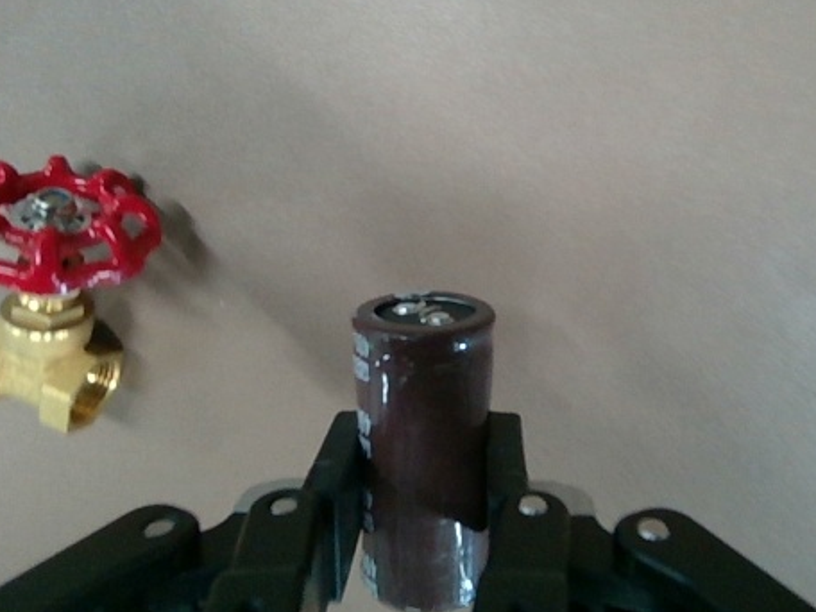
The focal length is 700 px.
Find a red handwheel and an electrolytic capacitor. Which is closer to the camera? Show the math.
Red handwheel: pixel (43, 289), depth ~ 16.1 cm
Electrolytic capacitor: pixel (423, 466), depth ~ 13.7 cm
Comparison: 13.7 < 16.1
Closer: electrolytic capacitor
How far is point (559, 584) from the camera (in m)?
0.09
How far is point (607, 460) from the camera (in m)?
0.20
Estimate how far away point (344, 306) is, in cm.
20.2
